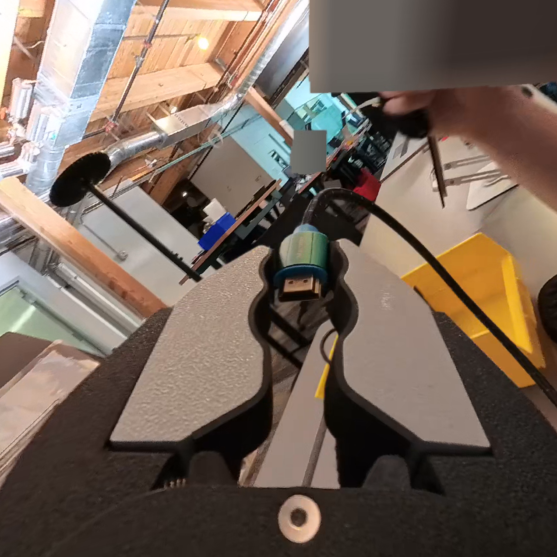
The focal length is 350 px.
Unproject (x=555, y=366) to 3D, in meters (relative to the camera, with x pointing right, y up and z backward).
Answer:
(0.314, -0.098, -0.376)

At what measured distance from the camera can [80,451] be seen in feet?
0.210

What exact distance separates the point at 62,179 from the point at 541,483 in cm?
223.9

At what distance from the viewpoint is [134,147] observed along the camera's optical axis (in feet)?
14.678

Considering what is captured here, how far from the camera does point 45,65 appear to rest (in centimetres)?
259.6

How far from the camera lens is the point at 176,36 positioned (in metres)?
4.803

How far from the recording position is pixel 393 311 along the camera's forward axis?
0.092 m

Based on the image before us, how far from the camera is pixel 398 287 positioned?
0.332ft

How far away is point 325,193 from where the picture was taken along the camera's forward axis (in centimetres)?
16.9

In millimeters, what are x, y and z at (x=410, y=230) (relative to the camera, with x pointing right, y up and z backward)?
(432, 158, -1106)

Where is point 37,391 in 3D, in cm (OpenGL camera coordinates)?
(-30.5, -14.3, -48.0)

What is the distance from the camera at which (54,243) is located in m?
3.027

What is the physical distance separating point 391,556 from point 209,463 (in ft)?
0.100

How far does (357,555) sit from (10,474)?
0.056 m

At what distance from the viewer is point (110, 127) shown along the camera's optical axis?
4.026 meters
